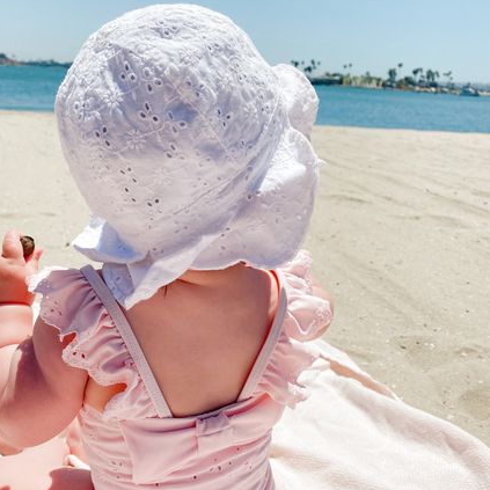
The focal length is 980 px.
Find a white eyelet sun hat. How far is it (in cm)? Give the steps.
Position in the image: (185, 148)
Opposite edges: (146, 7), (218, 267)
Size in the image = sqrt((218 - 146)^2 + (267 - 7)^2) = 270 px
Real size ≈ 18.2 cm
Distance from the camera = focal length * real size / size in the image = 980 * 18.2 / 270 = 66.1 cm
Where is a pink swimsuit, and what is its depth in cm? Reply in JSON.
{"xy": [169, 460], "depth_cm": 73.8}
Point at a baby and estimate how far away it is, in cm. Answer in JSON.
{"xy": [154, 320], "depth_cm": 71.3}
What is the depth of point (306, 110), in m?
0.741
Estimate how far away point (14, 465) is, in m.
0.858
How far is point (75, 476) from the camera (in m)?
0.851
